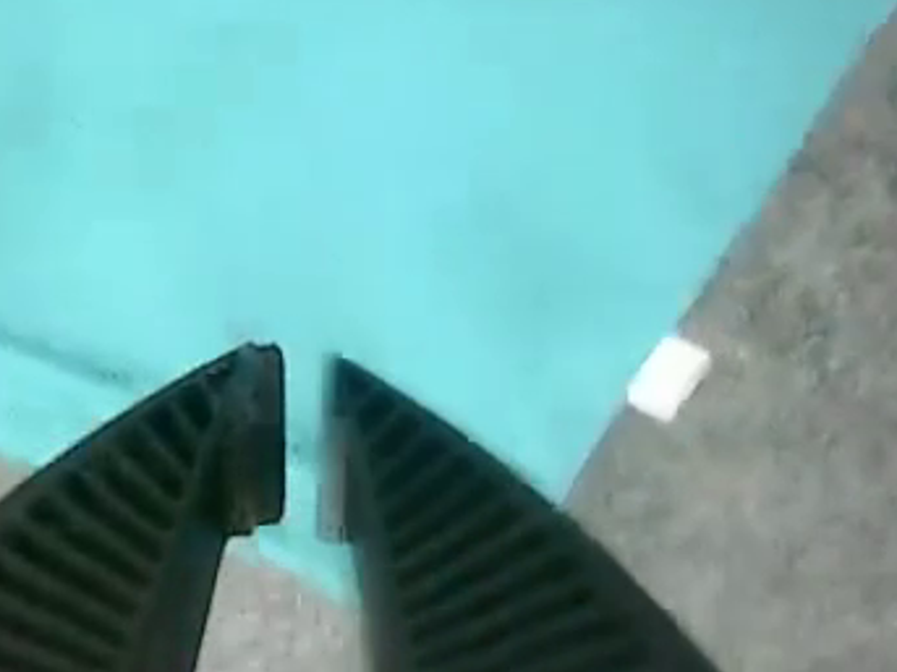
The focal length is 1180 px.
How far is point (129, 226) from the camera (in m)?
0.218
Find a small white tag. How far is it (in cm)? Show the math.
Pixel: (668, 383)
Edges: (643, 412), (691, 344)
Span in the image = √((691 - 643)² + (412 - 344)²) = 83 px
True span ≈ 1.6 cm
Distance from the camera = focal length · true span / span in the image = 1180 · 1.6 / 83 = 22.7 cm
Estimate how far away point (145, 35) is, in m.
0.208
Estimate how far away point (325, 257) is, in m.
0.216
